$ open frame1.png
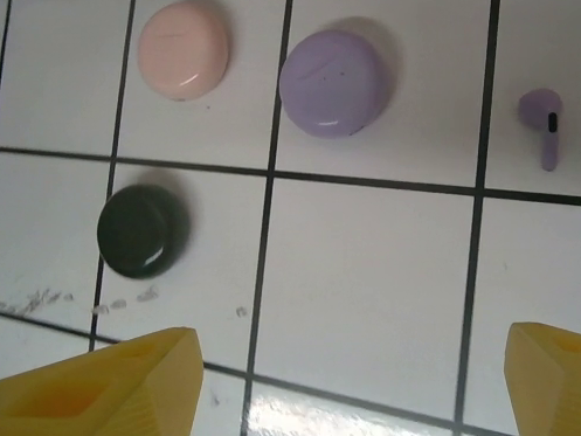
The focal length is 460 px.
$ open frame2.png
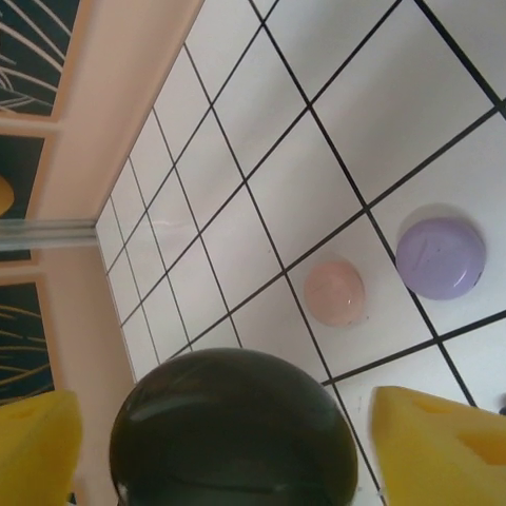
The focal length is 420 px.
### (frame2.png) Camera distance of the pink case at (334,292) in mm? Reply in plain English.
307 mm.

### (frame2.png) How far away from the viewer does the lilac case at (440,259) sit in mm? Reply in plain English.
About 238 mm from the camera.

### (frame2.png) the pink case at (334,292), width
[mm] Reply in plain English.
It measures about 46 mm.

